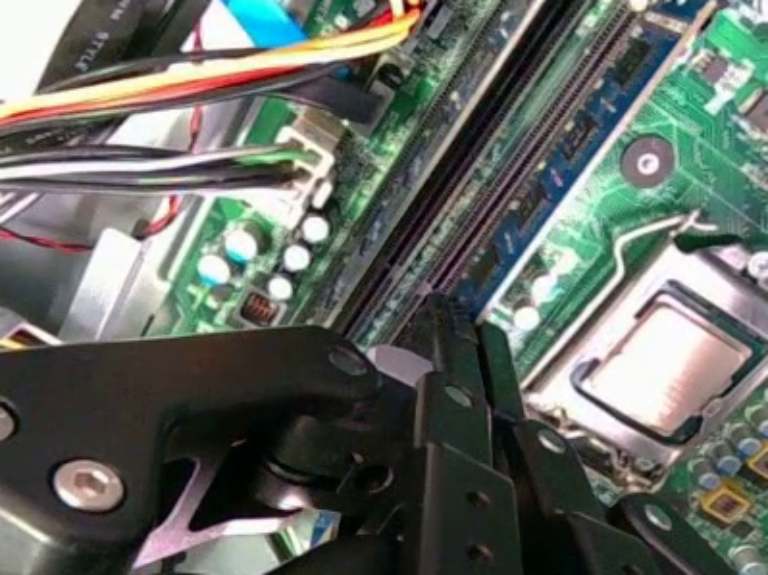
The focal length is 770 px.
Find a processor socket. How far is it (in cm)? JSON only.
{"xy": [659, 362], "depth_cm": 19.4}
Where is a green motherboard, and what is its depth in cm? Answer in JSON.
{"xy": [672, 137], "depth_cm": 16.9}
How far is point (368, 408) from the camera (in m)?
0.12
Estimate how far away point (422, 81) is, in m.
0.16
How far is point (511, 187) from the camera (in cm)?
17.4
